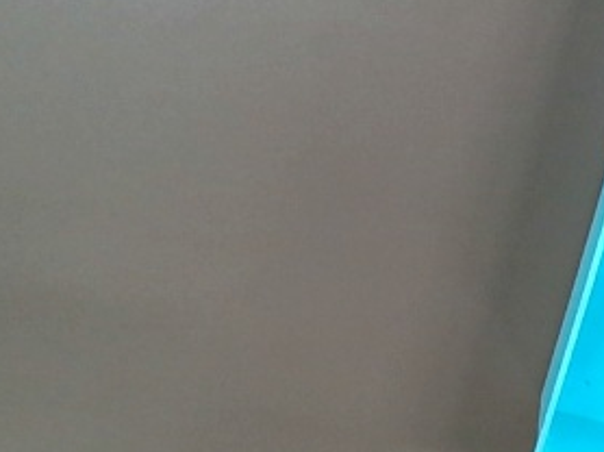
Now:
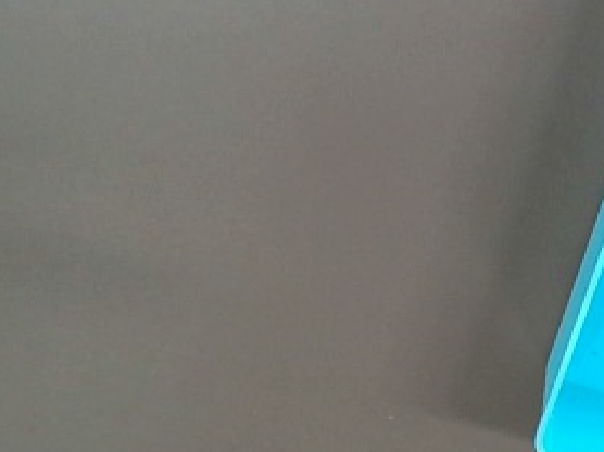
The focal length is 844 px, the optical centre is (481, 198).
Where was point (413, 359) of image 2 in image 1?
[411, 395]
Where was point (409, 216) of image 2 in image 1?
[403, 254]
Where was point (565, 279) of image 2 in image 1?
[556, 311]
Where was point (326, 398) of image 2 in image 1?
[327, 436]
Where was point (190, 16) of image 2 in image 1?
[187, 70]
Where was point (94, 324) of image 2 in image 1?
[99, 371]
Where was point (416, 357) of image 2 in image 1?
[413, 393]
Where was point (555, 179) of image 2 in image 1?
[542, 214]
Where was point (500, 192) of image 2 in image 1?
[490, 228]
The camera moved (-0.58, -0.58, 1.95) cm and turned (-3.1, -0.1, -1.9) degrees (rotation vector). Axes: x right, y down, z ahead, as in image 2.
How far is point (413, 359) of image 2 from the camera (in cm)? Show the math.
Same point in image 1: (411, 395)
Lens distortion: small
Corrected for the turn = (411, 395) rotated by (3.1, 0.1, 1.9) degrees = (408, 345)
Disparity in y = 345 - 359 = -14 px
Pixels from centre = 345 - 198 = 147 px
Depth = (focal length × move down - pixels from centre × move ahead) / disparity = (844 × (-0.58) - 147 × 1.95) / (-14) = (-489.52 - 286.65) / (-14) = -776.17 / (-14) = 55.4 cm
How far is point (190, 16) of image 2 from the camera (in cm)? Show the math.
Same point in image 1: (187, 70)
Lens distortion: small
Corrected for the turn = (187, 70) rotated by (3.1, 0.1, 1.9) degrees = (191, 13)
Disparity in y = 13 - 16 = -3 px, too small to triangulate
Depth by eye ≈ 52.8 cm
